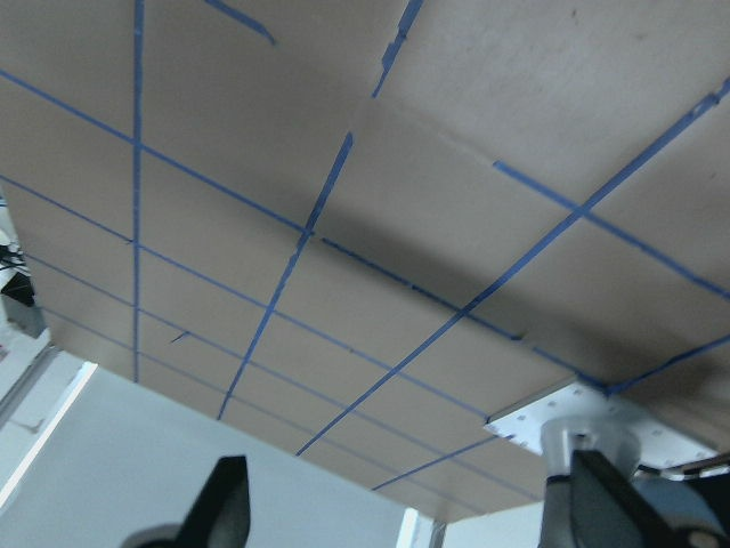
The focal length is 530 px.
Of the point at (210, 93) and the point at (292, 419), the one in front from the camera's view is the point at (210, 93).
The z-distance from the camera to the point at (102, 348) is one thousand three hundred millimetres.
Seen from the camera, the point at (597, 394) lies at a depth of seven hundred sixty-eight millimetres.
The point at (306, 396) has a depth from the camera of one thousand one hundred thirty-two millimetres.
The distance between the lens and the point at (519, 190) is five hundred forty-one millimetres.
